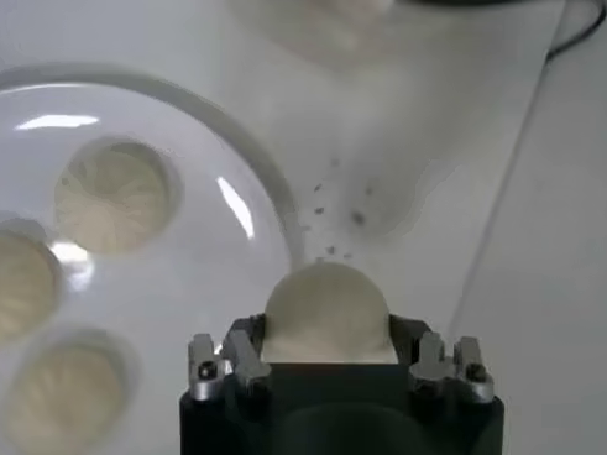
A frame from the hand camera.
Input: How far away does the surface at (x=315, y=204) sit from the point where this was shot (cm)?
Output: Approximately 41.4 centimeters
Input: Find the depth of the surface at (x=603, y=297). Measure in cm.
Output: Approximately 45.7 centimeters
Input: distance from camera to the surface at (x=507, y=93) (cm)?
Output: Approximately 42.8 centimeters
